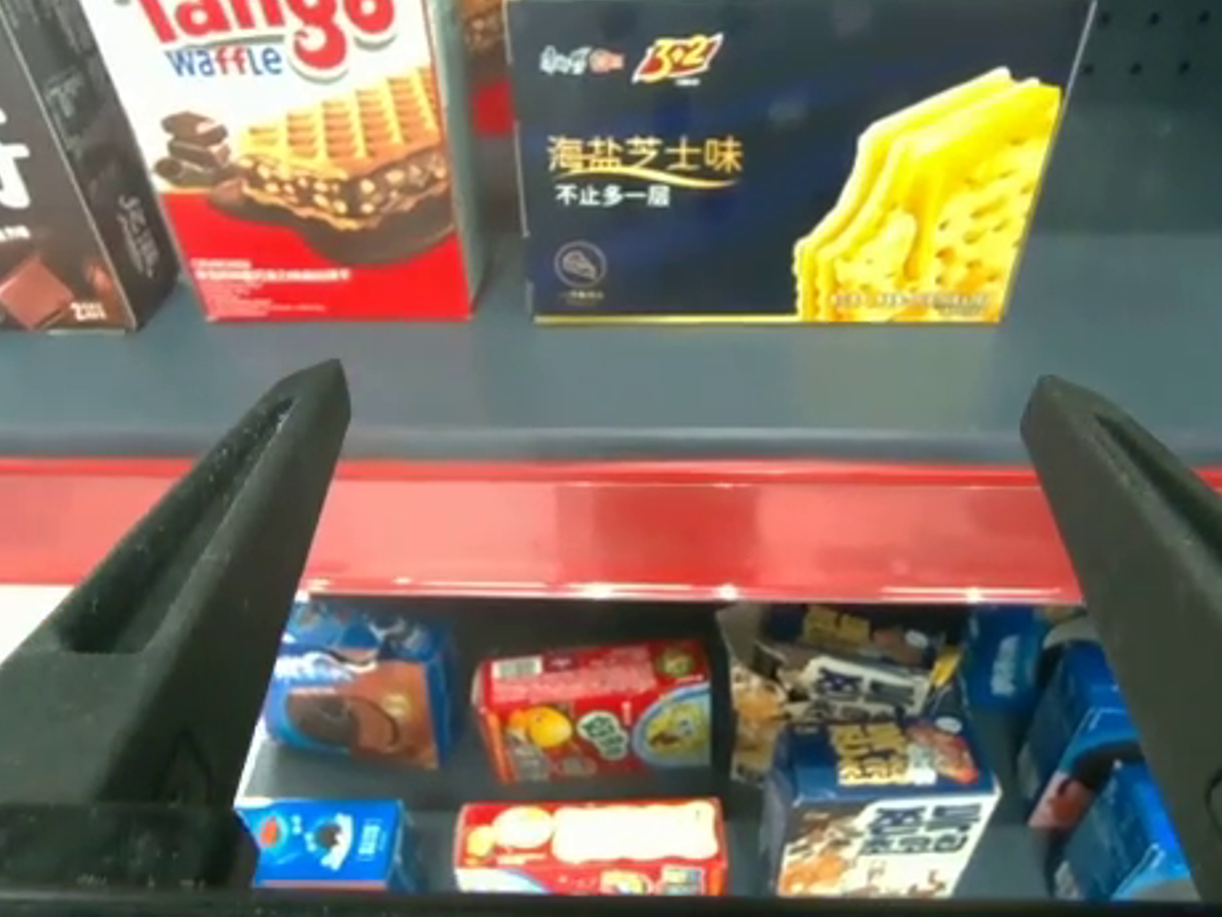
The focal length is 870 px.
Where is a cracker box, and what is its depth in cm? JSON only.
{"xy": [785, 150], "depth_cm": 25.9}
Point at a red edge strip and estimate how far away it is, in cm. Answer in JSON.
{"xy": [529, 530], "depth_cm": 23.9}
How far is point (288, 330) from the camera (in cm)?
27.2
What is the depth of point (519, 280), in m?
0.297
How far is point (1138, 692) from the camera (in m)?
0.097
